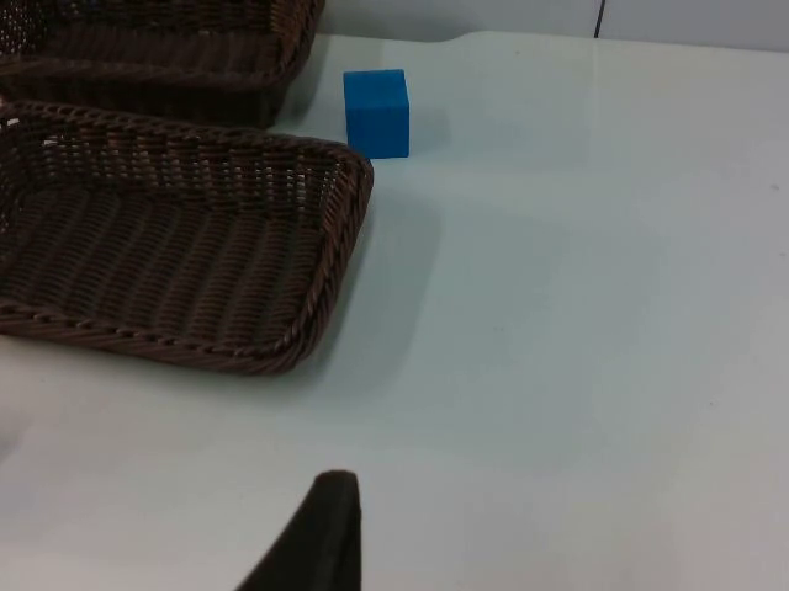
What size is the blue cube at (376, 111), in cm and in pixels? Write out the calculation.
Real span ≈ 6.6 cm
Edge pixels: (375, 72), (379, 158)
Span in pixels = √((379 - 375)² + (158 - 72)²) = 86 px
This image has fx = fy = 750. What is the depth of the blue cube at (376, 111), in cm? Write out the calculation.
Depth = focal length · real span / span in pixels = 750 · 6.6 / 86 = 57.6 cm
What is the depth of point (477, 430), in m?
0.442
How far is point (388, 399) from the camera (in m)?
0.456
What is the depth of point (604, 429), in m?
0.442
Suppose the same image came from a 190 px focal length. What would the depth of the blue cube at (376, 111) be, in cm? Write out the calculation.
Depth = focal length · real span / span in pixels = 190 · 6.6 / 86 = 14.6 cm
